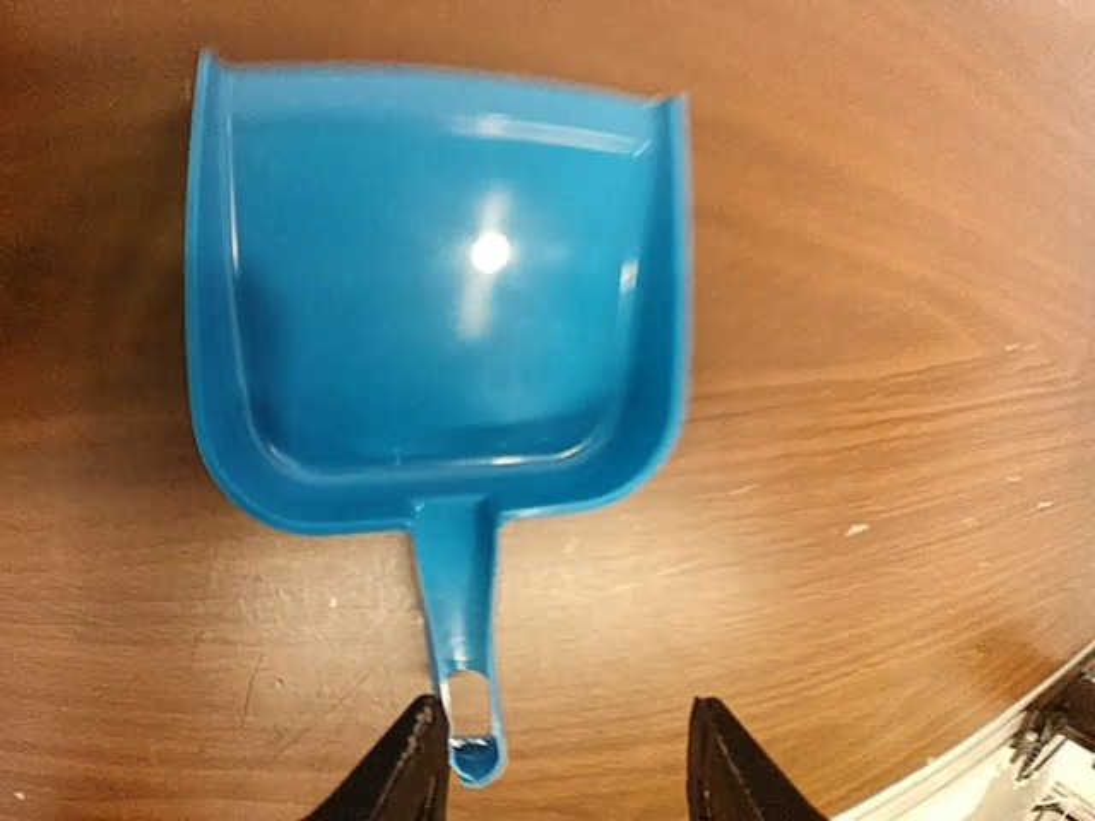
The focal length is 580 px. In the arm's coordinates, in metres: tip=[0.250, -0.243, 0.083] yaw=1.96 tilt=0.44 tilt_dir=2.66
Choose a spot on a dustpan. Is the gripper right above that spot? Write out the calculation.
Dustpan: at (438, 260)
Where the gripper would land: (498, 606)
Error right in the picture ≈ -0.011 m
Error up in the picture ≈ 0.087 m
Picture right, in the arm's axes = (cos(yaw), sin(yaw)) = (cos(1.96), sin(1.96)) = (-0.379, 0.925)
Picture up, in the arm's axes = (-sin(yaw), cos(yaw)) = (-0.925, -0.379)
Move = error right × picture right + error up × picture up = -0.011 × (-0.379, 0.925) + 0.087 × (-0.925, -0.379) = (-0.076, -0.043) m
Target = tip + move = (0.250, -0.243) + (-0.076, -0.043) = (0.174, -0.286) m
Distance to move = √((-0.076)² + (-0.043)²) = 0.087 m
Lined up (within 0.02 m)? 0.087 ≥ 0.02, so no
